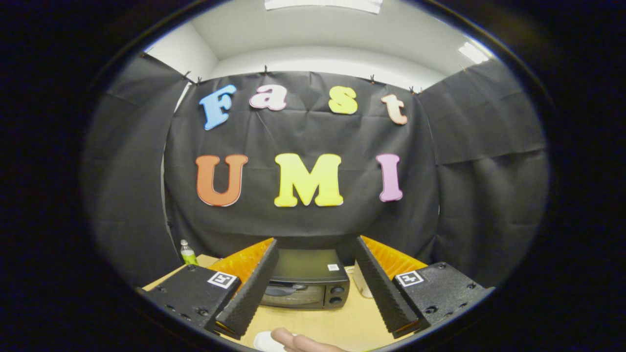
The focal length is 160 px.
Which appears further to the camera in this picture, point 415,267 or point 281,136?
point 281,136

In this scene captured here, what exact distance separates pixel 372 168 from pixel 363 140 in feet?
0.670

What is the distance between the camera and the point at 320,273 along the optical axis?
377mm

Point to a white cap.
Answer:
(185,243)

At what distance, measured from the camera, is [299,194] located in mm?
781

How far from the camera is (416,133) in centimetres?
93.9

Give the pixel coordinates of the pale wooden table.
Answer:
(342, 322)

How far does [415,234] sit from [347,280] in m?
0.759

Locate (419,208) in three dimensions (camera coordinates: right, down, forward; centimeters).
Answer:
(65.7, 19.1, 85.6)

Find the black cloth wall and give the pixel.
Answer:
(303, 225)

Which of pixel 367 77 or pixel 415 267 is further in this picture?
pixel 367 77

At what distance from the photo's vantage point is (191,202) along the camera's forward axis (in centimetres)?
67.1

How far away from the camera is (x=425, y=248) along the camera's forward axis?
830 mm

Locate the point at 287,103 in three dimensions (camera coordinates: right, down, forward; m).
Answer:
(-0.179, -0.550, 0.859)

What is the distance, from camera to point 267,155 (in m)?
0.804

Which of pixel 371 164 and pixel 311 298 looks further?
pixel 371 164

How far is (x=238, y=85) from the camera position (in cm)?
80.6

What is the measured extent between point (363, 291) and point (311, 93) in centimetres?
120.0

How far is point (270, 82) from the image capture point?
85.8 centimetres

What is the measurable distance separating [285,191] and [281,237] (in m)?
0.259
